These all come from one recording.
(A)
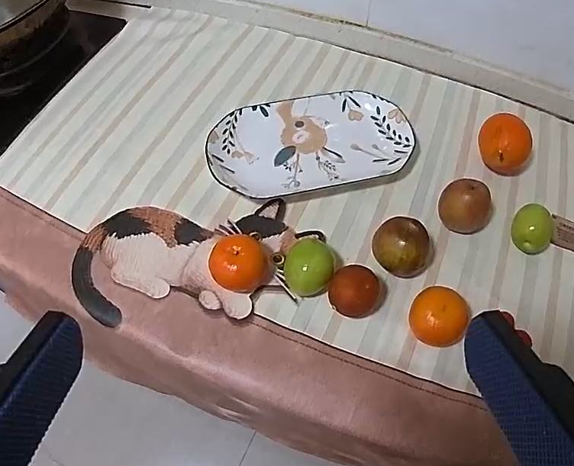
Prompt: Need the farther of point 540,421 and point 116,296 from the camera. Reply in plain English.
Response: In this photo, of point 540,421 and point 116,296, the more distant one is point 116,296.

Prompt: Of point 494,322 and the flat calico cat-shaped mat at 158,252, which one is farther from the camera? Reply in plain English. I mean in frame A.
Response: Out of the flat calico cat-shaped mat at 158,252 and point 494,322, the one further from the camera is the flat calico cat-shaped mat at 158,252.

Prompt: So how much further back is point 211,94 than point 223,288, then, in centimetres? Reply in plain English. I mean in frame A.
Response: Taking point 223,288 as the reference, point 211,94 is farther away by 15.9 centimeters.

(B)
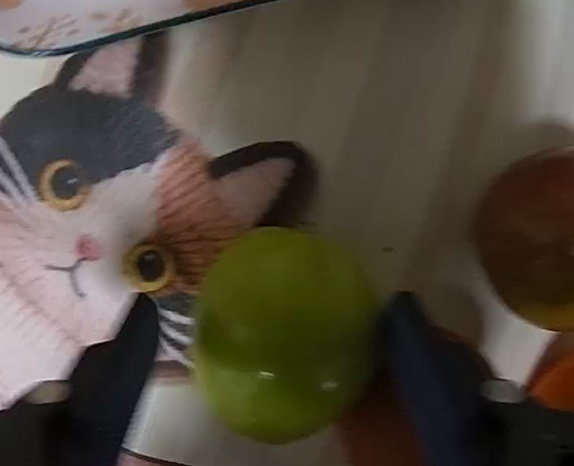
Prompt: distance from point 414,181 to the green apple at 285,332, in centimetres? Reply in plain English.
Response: The distance of point 414,181 from the green apple at 285,332 is about 8.2 centimeters.

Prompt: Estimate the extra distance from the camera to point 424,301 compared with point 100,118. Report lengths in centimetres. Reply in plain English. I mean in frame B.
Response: With point 100,118 set to zero depth, point 424,301 sits at 3.0 centimeters.

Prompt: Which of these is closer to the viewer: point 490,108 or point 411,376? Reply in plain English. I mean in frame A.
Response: Looking at point 490,108 and point 411,376, what sits nearer the lens is point 411,376.

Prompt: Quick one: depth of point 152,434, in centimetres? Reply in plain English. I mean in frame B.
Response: Point 152,434 has a depth from the camera of 15.8 centimeters.

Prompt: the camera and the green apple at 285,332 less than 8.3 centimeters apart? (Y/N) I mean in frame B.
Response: N

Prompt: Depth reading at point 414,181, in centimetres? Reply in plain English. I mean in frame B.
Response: Point 414,181 has a depth from the camera of 16.1 centimeters.

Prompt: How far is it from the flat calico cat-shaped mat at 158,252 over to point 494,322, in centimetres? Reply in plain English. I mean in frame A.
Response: Measured point to point, the flat calico cat-shaped mat at 158,252 and point 494,322 are 48.6 centimeters apart.

